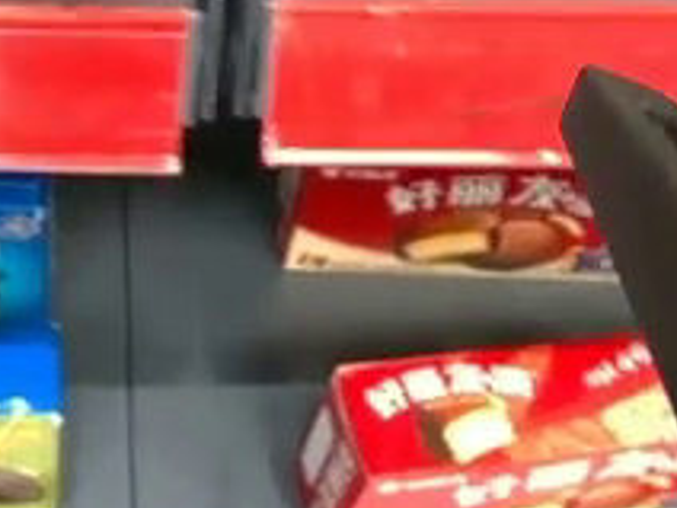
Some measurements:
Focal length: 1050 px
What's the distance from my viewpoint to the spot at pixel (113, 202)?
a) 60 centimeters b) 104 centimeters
a) 60 centimeters
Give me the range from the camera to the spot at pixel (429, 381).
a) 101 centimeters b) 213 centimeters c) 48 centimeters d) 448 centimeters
c) 48 centimeters
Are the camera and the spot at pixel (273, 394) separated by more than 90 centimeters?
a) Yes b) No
b) No
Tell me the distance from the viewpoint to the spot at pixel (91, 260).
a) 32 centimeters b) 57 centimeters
b) 57 centimeters
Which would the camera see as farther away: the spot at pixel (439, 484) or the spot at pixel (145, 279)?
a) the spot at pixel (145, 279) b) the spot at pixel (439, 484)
a) the spot at pixel (145, 279)
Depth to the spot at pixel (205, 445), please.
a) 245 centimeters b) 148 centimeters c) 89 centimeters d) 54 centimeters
d) 54 centimeters
